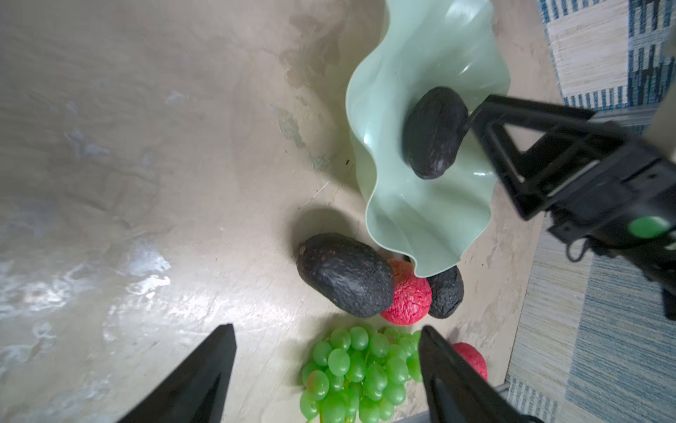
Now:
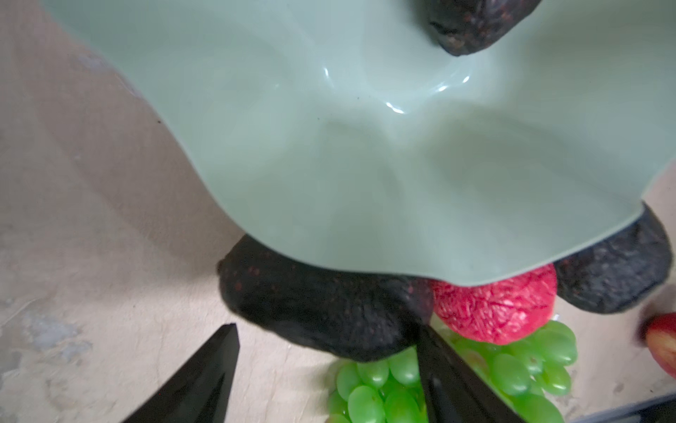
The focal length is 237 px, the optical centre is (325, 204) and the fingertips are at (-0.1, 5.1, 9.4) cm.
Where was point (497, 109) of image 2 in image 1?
[418, 211]
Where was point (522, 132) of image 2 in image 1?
[427, 225]
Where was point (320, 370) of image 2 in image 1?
[303, 344]
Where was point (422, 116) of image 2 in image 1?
[392, 204]
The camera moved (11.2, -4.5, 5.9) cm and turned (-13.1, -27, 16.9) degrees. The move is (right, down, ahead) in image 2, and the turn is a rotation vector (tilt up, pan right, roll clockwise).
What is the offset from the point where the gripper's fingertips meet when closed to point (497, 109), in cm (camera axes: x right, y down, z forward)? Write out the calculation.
Match in image 1: (418, 211)
Lens distortion: small
Corrected for the turn = (418, 211) rotated by (13.1, 27, -16.9) degrees = (586, 85)
Shift in x = 586 - 497 = 89 px
Pixels from centre = 586 - 325 = 261 px
Depth = (focal length × move right - pixels from centre × move ahead) / shift = (237 × 11.2 - 261 × 5.9) / 89 = (2654.4 - 1539.9) / 89 = 1114.5 / 89 = 12.5 cm
Right of the camera ≈ 9.1 cm
Down from the camera ≈ -4.7 cm
From the fingertips = (right, down, depth) - fingertips = (9.1, -4.7, 12.5) - (-0.1, 5.1, 9.4) = (9.2, -9.8, 3.1) cm
Would closing now pinch that exact spot? no
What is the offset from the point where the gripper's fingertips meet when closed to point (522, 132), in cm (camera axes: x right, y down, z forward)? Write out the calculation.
Match in image 1: (427, 225)
Lens distortion: small
Corrected for the turn = (427, 225) rotated by (13.1, 27, -16.9) degrees = (608, 100)
Shift in x = 608 - 522 = 86 px
Pixels from centre = 608 - 325 = 283 px
Depth = (focal length × move right - pixels from centre × move ahead) / shift = (237 × 11.2 - 283 × 5.9) / 86 = (2654.4 - 1669.7) / 86 = 984.7 / 86 = 11.5 cm
Right of the camera ≈ 9.6 cm
Down from the camera ≈ -3.3 cm
From the fingertips = (right, down, depth) - fingertips = (9.6, -3.3, 11.5) - (-0.1, 5.1, 9.4) = (9.7, -8.4, 2.1) cm
Would closing now pinch that exact spot? no
